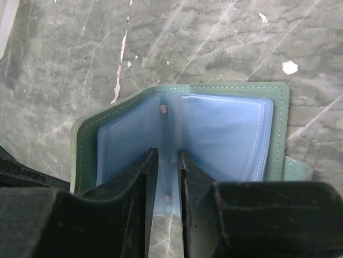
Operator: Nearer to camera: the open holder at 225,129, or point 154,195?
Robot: The open holder at 225,129 is in front.
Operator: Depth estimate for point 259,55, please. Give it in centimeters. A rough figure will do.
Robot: Roughly 12 centimeters from the viewpoint.
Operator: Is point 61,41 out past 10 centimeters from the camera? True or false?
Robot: true
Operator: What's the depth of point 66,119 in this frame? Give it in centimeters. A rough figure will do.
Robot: Close to 22 centimeters.
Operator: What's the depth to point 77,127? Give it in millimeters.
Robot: 94 millimeters.
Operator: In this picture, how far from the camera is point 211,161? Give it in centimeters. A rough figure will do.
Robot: Depth: 14 centimeters.
